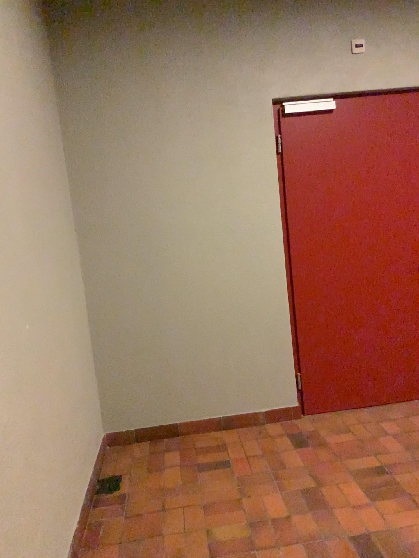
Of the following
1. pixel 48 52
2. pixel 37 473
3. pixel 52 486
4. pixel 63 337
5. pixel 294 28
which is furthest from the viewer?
pixel 294 28

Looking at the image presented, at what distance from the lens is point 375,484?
2.38m

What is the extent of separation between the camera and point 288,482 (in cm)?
249

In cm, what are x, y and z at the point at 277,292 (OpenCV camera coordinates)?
(47, 13, 316)

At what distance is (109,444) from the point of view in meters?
3.08

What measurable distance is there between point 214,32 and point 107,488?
2820 millimetres

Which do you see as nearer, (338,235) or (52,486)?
(52,486)

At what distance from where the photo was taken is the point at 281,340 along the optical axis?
3.20 m

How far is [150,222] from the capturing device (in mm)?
3035

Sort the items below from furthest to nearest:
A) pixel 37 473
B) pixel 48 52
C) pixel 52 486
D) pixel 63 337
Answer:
1. pixel 48 52
2. pixel 63 337
3. pixel 52 486
4. pixel 37 473

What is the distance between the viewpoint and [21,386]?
1663mm

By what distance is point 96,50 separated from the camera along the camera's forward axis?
2.89 meters

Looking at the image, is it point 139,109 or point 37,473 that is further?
point 139,109

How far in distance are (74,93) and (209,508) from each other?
2523 millimetres

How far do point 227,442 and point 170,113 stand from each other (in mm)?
2156

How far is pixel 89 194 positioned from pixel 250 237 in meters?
1.09

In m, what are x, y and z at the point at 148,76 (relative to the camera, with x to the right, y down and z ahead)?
(-0.38, -1.25, 2.94)

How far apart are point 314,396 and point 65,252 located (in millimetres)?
1977

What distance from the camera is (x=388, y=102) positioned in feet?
10.3

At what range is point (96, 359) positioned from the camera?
3082mm

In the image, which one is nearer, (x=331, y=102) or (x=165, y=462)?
(x=165, y=462)

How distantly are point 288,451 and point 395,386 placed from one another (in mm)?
1063

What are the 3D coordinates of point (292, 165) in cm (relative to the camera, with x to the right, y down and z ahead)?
(56, -72, 312)
